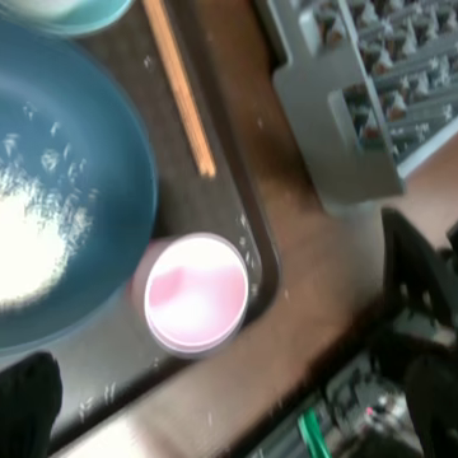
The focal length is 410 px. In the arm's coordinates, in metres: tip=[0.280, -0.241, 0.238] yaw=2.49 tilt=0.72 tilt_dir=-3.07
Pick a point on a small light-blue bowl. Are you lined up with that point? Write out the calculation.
Small light-blue bowl: at (68, 24)
Where the gripper would land if lowered vertically: (47, 274)
Error right in the picture ≈ 0.006 m
Error up in the picture ≈ 0.169 m
Picture right, in the arm's axes = (cos(yaw), sin(yaw)) = (cos(2.49), sin(2.49)) = (-0.795, 0.606)
Picture up, in the arm's axes = (-sin(yaw), cos(yaw)) = (-0.606, -0.795)
Move = error right × picture right + error up × picture up = 0.006 × (-0.795, 0.606) + 0.169 × (-0.606, -0.795) = (-0.107, -0.131) m
Target = tip + move = (0.280, -0.241) + (-0.107, -0.131) = (0.173, -0.372) m
Distance to move = √((-0.107)² + (-0.131)²) = 0.169 m
Lined up (within 0.02 m)? 0.169 ≥ 0.02, so no
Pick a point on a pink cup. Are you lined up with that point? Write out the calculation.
Pink cup: at (188, 284)
Where the gripper would land if lowered vertically: (47, 274)
Error right in the picture ≈ 0.093 m
Error up in the picture ≈ -0.008 m
Picture right, in the arm's axes = (cos(yaw), sin(yaw)) = (cos(2.49), sin(2.49)) = (-0.795, 0.606)
Picture up, in the arm's axes = (-sin(yaw), cos(yaw)) = (-0.606, -0.795)
Move = error right × picture right + error up × picture up = 0.093 × (-0.795, 0.606) + (-0.008) × (-0.606, -0.795) = (-0.069, 0.063) m
Target = tip + move = (0.280, -0.241) + (-0.069, 0.063) = (0.211, -0.178) m
Distance to move = √((-0.069)² + 0.063²) = 0.093 m
Lined up (within 0.02 m)? 0.093 ≥ 0.02, so no
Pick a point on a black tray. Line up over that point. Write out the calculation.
Black tray: at (116, 364)
Where the gripper would land if lowered vertically: (47, 274)
Error right in the picture ≈ 0.053 m
Error up in the picture ≈ -0.075 m
Picture right, in the arm's axes = (cos(yaw), sin(yaw)) = (cos(2.49), sin(2.49)) = (-0.795, 0.606)
Picture up, in the arm's axes = (-sin(yaw), cos(yaw)) = (-0.606, -0.795)
Move = error right × picture right + error up × picture up = 0.053 × (-0.795, 0.606) + (-0.075) × (-0.606, -0.795) = (0.003, 0.092) m
Target = tip + move = (0.280, -0.241) + (0.003, 0.092) = (0.283, -0.149) m
Distance to move = √(0.003² + 0.092²) = 0.092 m
Lined up already (within 0.02 m)? 0.092 ≥ 0.02, so no
